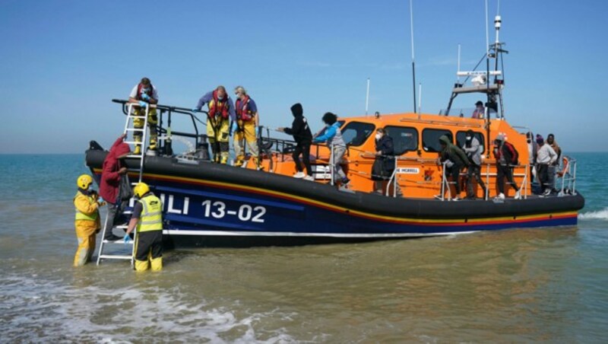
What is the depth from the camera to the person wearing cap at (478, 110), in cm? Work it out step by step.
Opposite edges: (478, 100), (478, 118)
Actual size across the view: about 34.8 cm
Size in pixels = 118 - 100 = 18 px
Focal length: about 500 px
Depth = focal length * actual size / size in pixels = 500 * 34.8 / 18 = 966.7 cm
